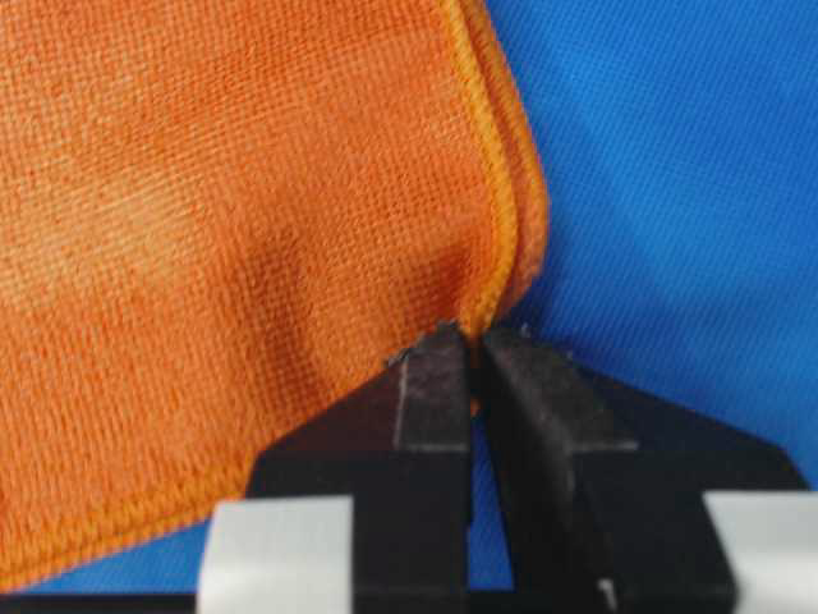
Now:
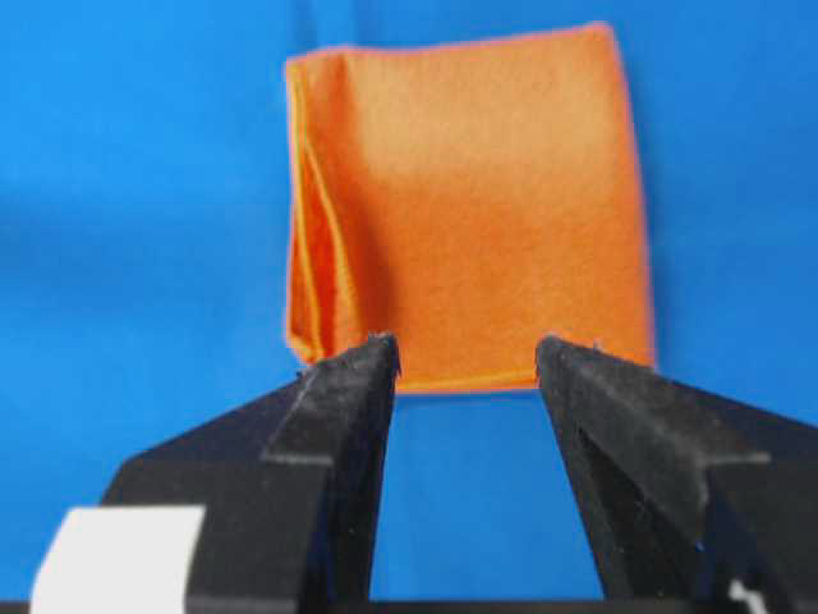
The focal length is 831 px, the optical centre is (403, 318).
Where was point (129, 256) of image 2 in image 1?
out of view
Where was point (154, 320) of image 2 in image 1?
out of view
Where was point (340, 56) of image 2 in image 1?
out of view
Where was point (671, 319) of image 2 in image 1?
out of view
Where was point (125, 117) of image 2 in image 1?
out of view
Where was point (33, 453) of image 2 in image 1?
out of view
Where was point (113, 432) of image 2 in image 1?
out of view
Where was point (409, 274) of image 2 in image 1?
out of view
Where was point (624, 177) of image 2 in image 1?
out of view
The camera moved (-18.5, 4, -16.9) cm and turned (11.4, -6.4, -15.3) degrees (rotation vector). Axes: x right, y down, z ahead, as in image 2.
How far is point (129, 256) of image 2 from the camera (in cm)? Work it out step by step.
Same point in image 1: out of view, so can't triangulate
Estimated depth ≈ 36.4 cm
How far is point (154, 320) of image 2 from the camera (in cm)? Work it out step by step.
Same point in image 1: out of view, so can't triangulate
Estimated depth ≈ 35.5 cm
